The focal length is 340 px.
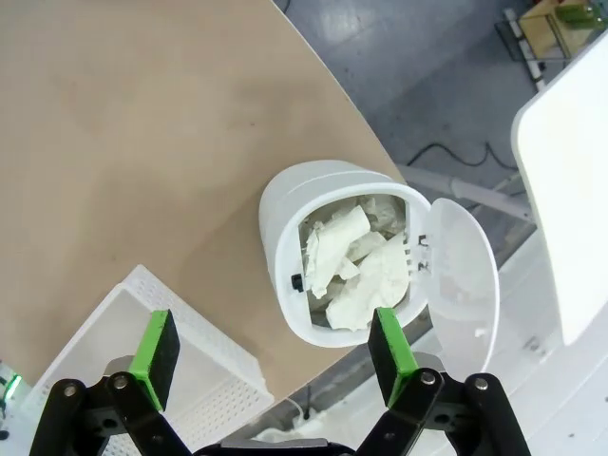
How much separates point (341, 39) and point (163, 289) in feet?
3.73

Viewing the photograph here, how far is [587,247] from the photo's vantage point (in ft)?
1.72

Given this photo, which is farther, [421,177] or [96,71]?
[421,177]

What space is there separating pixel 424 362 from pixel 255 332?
326mm

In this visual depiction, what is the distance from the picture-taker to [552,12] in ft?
2.98

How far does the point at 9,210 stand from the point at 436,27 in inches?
59.09

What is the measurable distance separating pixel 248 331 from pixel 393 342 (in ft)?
1.04

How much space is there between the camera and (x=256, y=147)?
339 mm

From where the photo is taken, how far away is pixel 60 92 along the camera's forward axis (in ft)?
0.89

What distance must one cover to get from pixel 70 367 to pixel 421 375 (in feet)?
1.54

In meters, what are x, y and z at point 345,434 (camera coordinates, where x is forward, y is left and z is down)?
(1.418, -0.190, 0.918)

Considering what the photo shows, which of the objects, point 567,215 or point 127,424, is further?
point 567,215

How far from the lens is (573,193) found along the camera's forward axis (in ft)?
1.53

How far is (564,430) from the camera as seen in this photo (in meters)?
0.80

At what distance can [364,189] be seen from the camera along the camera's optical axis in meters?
0.23

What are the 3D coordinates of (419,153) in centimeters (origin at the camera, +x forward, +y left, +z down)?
(133.7, -47.0, -33.8)

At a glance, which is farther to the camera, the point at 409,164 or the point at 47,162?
the point at 409,164

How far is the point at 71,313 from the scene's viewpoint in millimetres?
351

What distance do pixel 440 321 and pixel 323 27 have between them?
119.1 cm

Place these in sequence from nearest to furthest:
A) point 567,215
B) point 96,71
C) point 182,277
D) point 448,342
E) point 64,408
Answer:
point 64,408 < point 448,342 < point 96,71 < point 182,277 < point 567,215

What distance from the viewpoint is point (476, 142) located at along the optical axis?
4.520 feet

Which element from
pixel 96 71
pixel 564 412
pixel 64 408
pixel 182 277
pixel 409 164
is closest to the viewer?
pixel 64 408

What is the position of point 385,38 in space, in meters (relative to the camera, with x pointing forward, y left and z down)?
(1.156, -0.311, -0.759)
